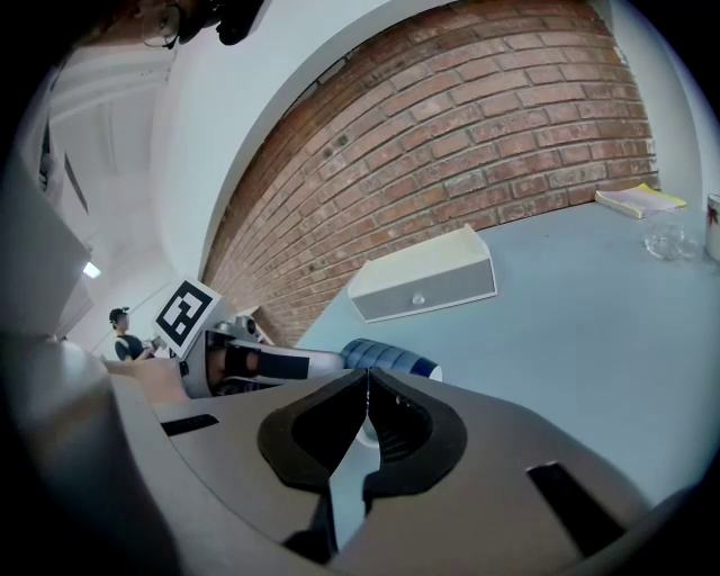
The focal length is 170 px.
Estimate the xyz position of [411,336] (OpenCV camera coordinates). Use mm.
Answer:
(67, 78, 251)

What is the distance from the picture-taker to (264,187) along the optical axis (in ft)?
2.143

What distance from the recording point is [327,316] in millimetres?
454

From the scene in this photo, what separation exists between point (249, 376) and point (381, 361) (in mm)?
116

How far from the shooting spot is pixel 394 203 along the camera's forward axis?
0.504m

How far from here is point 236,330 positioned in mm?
144

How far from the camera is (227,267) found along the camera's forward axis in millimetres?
1270

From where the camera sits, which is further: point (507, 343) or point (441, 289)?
point (441, 289)

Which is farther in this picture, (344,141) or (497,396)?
(344,141)

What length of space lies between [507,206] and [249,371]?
2.060ft

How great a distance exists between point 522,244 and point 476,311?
0.216m

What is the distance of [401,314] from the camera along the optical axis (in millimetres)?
295

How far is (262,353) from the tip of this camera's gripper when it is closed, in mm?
80

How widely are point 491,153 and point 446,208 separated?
20.1 cm

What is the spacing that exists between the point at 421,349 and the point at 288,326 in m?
1.369

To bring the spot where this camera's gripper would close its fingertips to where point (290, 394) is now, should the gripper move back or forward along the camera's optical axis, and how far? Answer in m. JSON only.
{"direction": "back", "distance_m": 0.042}

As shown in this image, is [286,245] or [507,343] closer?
[507,343]

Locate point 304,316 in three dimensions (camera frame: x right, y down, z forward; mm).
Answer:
(-435, 210, 1121)

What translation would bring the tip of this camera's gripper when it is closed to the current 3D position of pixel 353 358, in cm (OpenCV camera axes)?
(-0.6, 1.7, 5.2)

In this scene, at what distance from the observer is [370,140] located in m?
0.418

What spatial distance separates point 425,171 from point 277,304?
1244mm

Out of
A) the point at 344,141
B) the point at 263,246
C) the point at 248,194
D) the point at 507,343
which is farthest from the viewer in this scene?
the point at 263,246

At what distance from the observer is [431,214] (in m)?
0.479

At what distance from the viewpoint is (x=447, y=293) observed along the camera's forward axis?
24.4 centimetres

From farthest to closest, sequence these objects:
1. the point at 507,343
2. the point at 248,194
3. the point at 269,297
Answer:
the point at 269,297 → the point at 248,194 → the point at 507,343

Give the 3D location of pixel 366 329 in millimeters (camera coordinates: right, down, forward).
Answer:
(-2, 83, 324)

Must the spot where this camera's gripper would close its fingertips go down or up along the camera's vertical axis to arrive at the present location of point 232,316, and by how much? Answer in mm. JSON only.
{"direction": "up", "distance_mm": 21}
